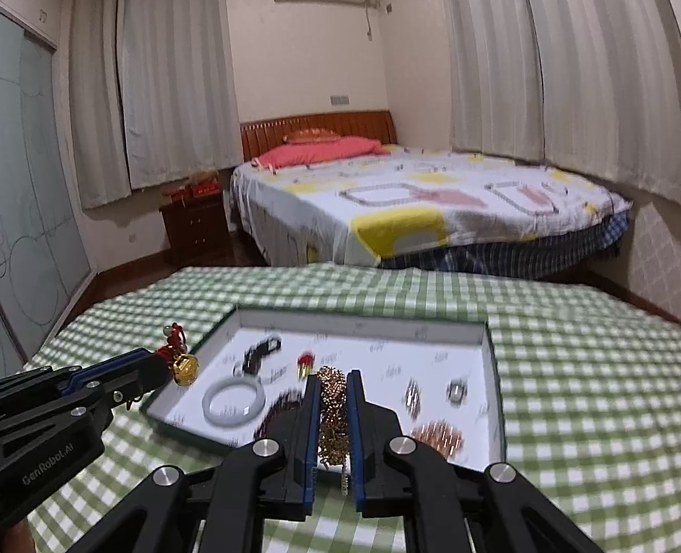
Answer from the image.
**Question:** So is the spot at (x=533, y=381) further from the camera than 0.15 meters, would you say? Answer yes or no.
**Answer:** yes

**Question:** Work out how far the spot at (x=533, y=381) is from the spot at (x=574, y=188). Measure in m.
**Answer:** Roughly 1.21 meters.

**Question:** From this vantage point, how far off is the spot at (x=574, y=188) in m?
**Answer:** Maybe 1.07 meters.

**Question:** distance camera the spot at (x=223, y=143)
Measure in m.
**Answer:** Roughly 2.23 meters from the viewpoint.

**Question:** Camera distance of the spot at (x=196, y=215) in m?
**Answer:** Estimated at 2.08 meters.

